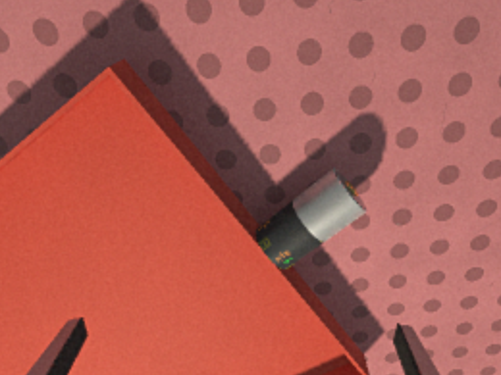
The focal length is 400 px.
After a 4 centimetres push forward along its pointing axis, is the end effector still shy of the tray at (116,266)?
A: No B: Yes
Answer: B
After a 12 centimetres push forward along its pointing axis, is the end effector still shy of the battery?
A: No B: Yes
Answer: A
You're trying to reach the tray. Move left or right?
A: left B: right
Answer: A
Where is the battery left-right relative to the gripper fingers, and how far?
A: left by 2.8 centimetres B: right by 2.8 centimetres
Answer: B
